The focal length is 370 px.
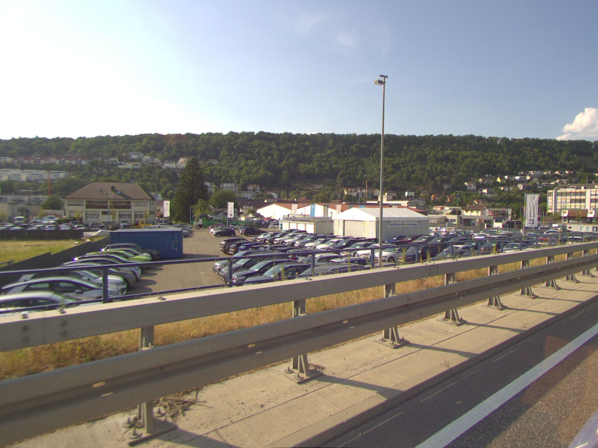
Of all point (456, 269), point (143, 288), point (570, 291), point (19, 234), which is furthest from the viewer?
point (19, 234)

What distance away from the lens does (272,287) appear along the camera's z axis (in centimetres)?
1737

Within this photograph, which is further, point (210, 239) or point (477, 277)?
point (210, 239)

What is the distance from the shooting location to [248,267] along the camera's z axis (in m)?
20.6

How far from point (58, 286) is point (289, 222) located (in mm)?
56604

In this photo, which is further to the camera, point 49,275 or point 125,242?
point 125,242

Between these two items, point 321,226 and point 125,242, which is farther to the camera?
point 321,226

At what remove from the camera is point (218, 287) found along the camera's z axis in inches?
804

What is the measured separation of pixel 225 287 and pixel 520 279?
1671 centimetres

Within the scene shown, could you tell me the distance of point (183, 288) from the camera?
67.1 ft

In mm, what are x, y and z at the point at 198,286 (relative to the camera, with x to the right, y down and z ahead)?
(-5541, 3327, 20825)

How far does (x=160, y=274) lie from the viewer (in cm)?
2519

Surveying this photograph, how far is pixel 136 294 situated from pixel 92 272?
12.3ft

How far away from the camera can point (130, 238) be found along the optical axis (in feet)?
112

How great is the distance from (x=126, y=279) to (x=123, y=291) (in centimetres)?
225

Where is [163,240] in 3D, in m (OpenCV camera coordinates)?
(-12.44, 1.47, 34.83)

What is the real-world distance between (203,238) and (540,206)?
49260 mm

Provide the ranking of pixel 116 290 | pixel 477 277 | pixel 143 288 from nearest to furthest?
pixel 477 277, pixel 116 290, pixel 143 288

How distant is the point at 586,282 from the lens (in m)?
7.88

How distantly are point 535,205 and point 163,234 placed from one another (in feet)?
141

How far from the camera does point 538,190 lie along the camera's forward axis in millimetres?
44273

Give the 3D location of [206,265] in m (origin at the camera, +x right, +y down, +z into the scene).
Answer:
(-7.31, 3.13, 29.78)

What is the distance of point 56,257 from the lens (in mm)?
23691
